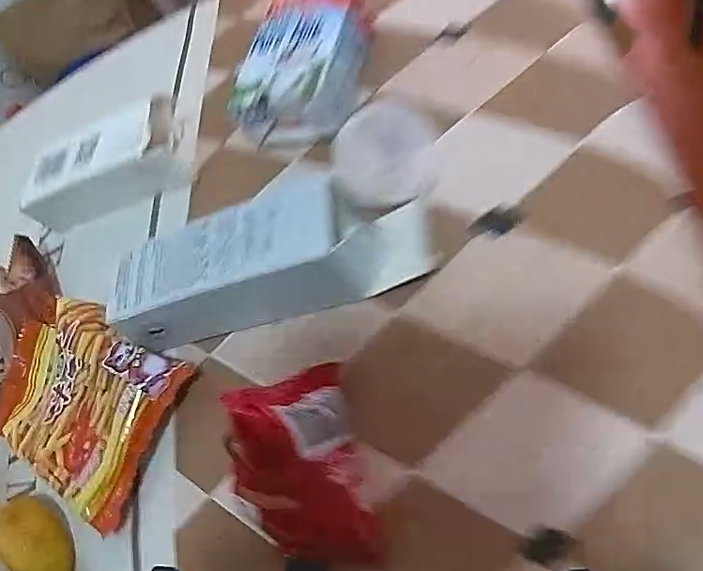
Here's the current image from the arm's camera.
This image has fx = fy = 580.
the camera and the point at 592,208 less than 100 millimeters apart? (Y/N)
N.

the camera and the point at 586,362 less than 100 millimeters apart? (Y/N)
N.

the camera and the point at 270,267 less than 400 millimeters apart? (Y/N)
Y.

the camera and the point at 296,251 less than 300 millimeters apart? (Y/N)
Y.

the camera and the point at 282,227 less than 270 millimeters apart? (Y/N)
Y.

the camera and the point at 323,33 less than 590 millimeters apart? (Y/N)
Y.

Give me the range from the camera to the point at 491,189.
~219 millimeters.

How far from the point at 592,208 is the point at 296,251?
~108 millimeters.

